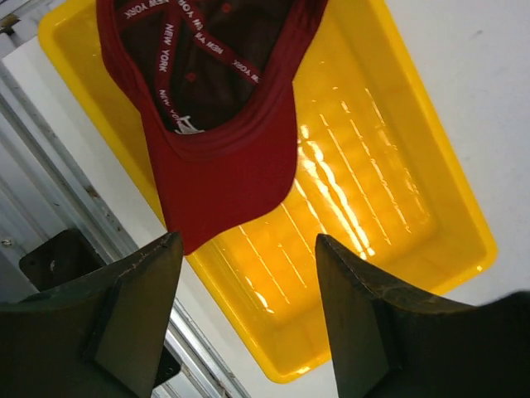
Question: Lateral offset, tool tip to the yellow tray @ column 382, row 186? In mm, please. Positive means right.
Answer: 134

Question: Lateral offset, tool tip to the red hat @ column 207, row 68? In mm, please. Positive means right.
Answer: -44

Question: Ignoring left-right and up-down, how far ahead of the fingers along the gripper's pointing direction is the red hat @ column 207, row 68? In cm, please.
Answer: 20.8

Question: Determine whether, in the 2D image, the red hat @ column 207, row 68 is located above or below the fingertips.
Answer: above

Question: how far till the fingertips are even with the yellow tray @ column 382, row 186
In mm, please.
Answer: 149

